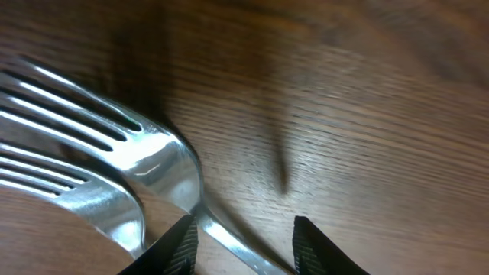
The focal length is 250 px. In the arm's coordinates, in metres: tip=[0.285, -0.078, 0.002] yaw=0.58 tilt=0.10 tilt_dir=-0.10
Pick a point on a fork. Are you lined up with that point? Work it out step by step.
Fork: pixel (111, 133)
Going straight down, the gripper lands at: (239, 202)
Error right in the image ≈ -0.045 m
Error up in the image ≈ 0.035 m
Image right, in the arm's axes = (cos(yaw), sin(yaw)) = (cos(0.58), sin(0.58)) = (0.836, 0.548)
Image up, in the arm's axes = (-sin(yaw), cos(yaw)) = (-0.548, 0.836)
Move = error right · image right + error up · image up = -0.045 · (0.836, 0.548) + 0.035 · (-0.548, 0.836) = (-0.057, 0.005) m
New position = tip + move = (0.285, -0.078) + (-0.057, 0.005) = (0.228, -0.073) m
Length of the move = √((-0.057)² + 0.005²) = 0.057 m
Lined up (within 0.02 m)? 0.057 ≥ 0.02, so no
